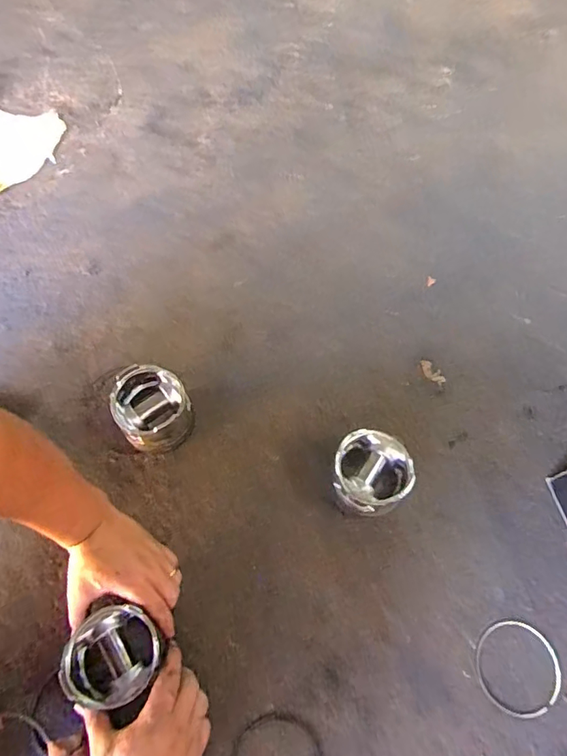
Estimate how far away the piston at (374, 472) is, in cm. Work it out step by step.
Edge pixels: (374, 429), (374, 516)
Actual size ≈ 11.0 cm
Size in the image = 516 - 429 = 87 px
Focal length ≈ 510 px
Distance = focal length · actual size / size in the image = 510 · 11.0 / 87 = 64.5 cm
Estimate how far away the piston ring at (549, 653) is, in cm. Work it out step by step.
Edge pixels: (517, 619), (518, 719)
Actual size ≈ 11.7 cm
Size in the image = √((518 - 517)² + (719 - 619)²) = 100 px
Distance = focal length · actual size / size in the image = 510 · 11.7 / 100 = 59.7 cm
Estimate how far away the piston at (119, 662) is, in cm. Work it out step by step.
Edge pixels: (143, 609), (83, 708)
Actual size ≈ 12.3 cm
Size in the image = √((143 - 83)² + (708 - 609)²) = 116 px
Distance = focal length · actual size / size in the image = 510 · 12.3 / 116 = 54.1 cm
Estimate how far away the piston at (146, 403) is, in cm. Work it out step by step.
Edge pixels: (152, 364), (152, 454)
Actual size ≈ 11.7 cm
Size in the image = 454 - 364 = 90 px
Distance = focal length · actual size / size in the image = 510 · 11.7 / 90 = 66.3 cm
